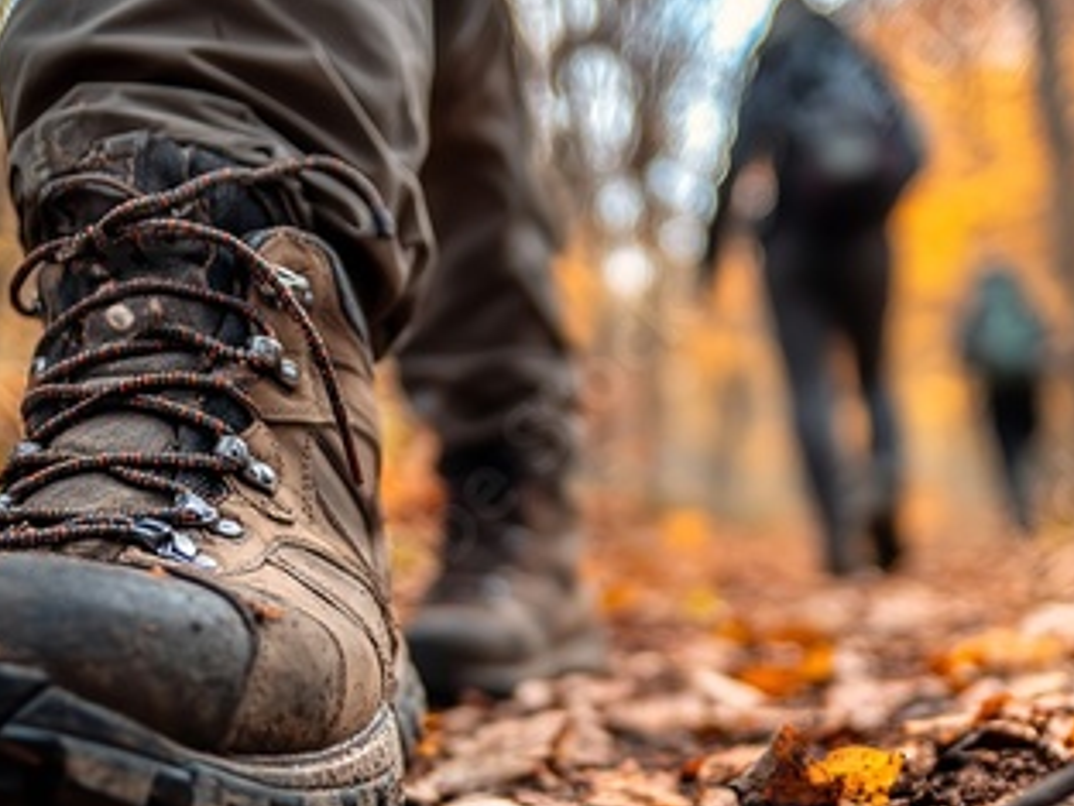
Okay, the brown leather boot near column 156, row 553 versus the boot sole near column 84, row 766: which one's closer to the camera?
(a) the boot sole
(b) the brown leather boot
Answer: (a)
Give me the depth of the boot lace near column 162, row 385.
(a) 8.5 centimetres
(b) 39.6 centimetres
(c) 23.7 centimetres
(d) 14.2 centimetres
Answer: (b)
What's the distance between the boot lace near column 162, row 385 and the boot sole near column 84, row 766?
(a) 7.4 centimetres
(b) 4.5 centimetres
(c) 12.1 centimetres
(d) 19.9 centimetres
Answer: (c)
